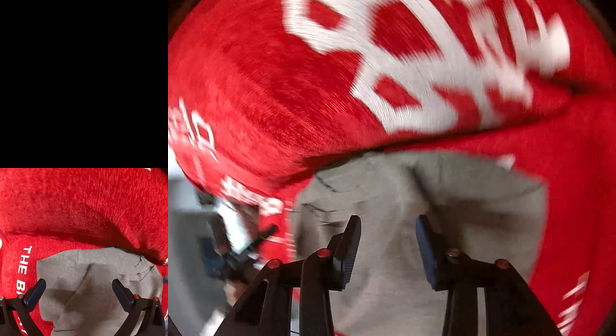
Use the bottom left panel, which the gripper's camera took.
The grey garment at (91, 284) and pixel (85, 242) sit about 0.129 meters from each other.
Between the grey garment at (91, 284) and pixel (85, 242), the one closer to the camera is the grey garment at (91, 284).
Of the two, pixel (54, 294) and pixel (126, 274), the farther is pixel (126, 274).
